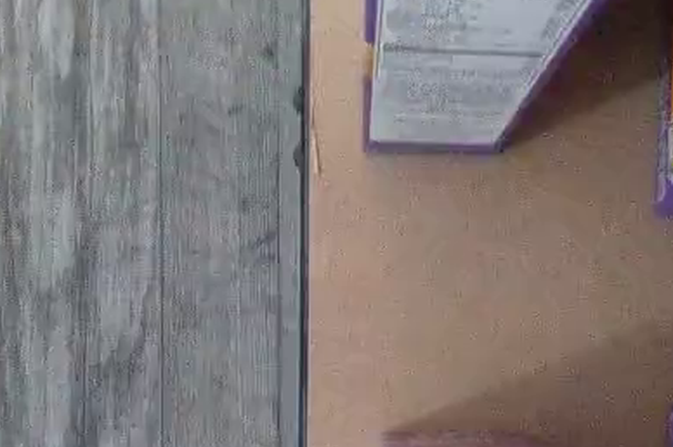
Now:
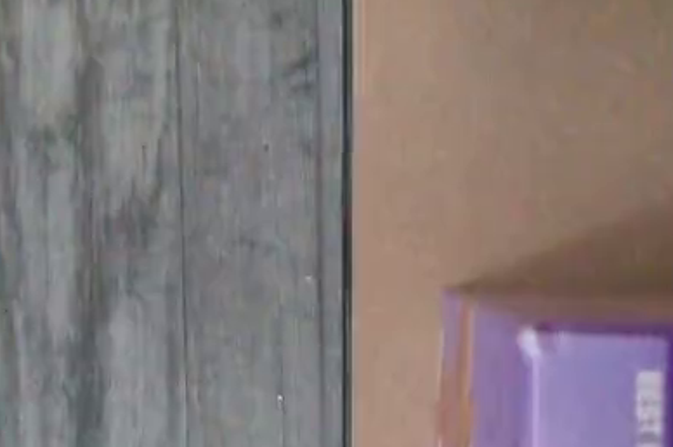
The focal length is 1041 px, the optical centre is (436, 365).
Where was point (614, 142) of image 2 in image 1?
[516, 316]
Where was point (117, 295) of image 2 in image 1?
[104, 429]
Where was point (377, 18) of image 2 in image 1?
[328, 220]
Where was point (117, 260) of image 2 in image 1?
[106, 399]
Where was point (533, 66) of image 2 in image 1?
[451, 257]
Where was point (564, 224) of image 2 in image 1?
[477, 380]
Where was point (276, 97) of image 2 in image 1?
[244, 264]
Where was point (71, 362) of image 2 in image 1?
out of view
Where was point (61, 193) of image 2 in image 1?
[60, 343]
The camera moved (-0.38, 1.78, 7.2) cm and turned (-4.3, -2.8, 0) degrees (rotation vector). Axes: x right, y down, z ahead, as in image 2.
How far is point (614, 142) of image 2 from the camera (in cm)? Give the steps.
In image 1: (516, 316)
Lens distortion: small
With the camera's turn undone = (516, 316) rotated by (4.3, 2.8, 0) degrees = (568, 237)
Parallax in y = 237 - 142 = 95 px
Pixels from centre = 237 - 365 = -128 px
Depth = (focal length × move down - pixels from centre × move ahead) / parallax = (1041 × 1.78 - (-128) × 7.2) / 95 = (1852.98 - (-921.6)) / 95 = 2774.58 / 95 = 29.2 cm
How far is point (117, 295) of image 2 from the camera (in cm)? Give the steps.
In image 1: (104, 429)
Lens distortion: small
With the camera's turn undone = (104, 429) rotated by (4.3, 2.8, 0) degrees = (160, 350)
Parallax in y = 350 - 295 = 55 px
Pixels from centre = 350 - 365 = -15 px
Depth = (focal length × move down - pixels from centre × move ahead) / parallax = (1041 × 1.78 - (-15) × 7.2) / 55 = (1852.98 - (-108)) / 55 = 1960.98 / 55 = 35.7 cm
